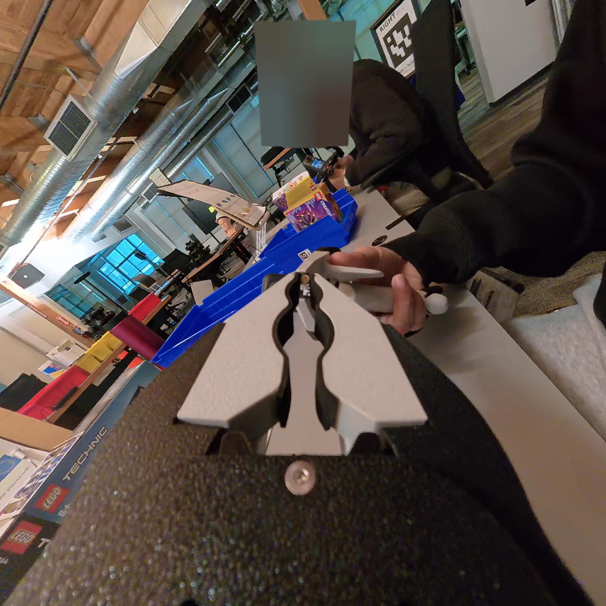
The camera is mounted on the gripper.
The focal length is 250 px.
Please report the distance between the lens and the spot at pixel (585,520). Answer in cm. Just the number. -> 13.3
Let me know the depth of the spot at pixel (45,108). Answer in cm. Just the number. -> 347.0
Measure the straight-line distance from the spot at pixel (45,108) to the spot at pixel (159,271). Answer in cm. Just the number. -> 256.4
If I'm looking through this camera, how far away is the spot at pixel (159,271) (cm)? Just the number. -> 469.0
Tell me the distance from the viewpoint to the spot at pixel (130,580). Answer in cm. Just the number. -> 3.8
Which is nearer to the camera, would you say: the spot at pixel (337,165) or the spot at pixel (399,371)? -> spot at pixel (399,371)
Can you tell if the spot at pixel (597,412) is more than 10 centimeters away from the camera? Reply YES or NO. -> YES.
